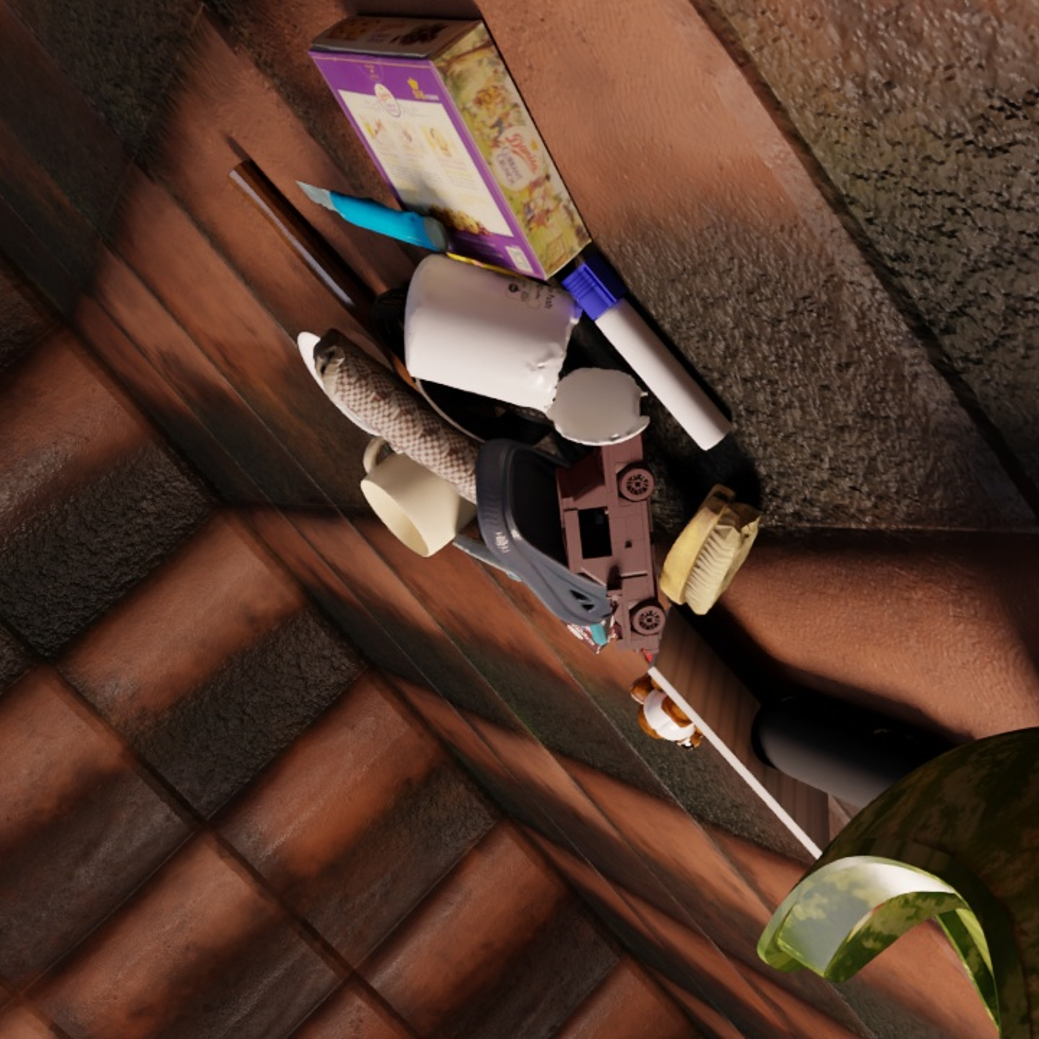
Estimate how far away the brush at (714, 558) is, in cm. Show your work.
Edges: (743, 502), (675, 604)
Real size parallel to the image plane ≈ 8.4 cm
Size in pixels = √((743 − 675)² + (604 − 502)²) = 123 px
Focal length ≈ 1320 px
Distance = focal length × real size / size in pixels = 1320 × 8.4 / 123 = 90.1 cm
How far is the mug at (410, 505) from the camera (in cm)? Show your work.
Edges: (362, 457), (456, 538)
Real size parallel to the image plane ≈ 11.6 cm
Size in pixels = √((456 − 362)² + (538 − 457)²) = 124 px
Distance = focal length × real size / size in pixels = 1320 × 11.6 / 124 = 123.5 cm
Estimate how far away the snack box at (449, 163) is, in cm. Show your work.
Edges: (383, 16), (541, 279)
Real size parallel to the image plane ≈ 18.0 cm
Size in pixels = √((541 − 383)² + (279 − 16)²) = 307 px
Distance = focal length × real size / size in pixels = 1320 × 18.0 / 307 = 77.4 cm
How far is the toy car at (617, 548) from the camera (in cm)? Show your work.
Edges: (638, 436), (648, 660)
Real size parallel to the image plane ≈ 15.3 cm
Size in pixels = √((648 − 638)² + (660 − 436)²) = 224 px
Distance = focal length × real size / size in pixels = 1320 × 15.3 / 224 = 90.2 cm
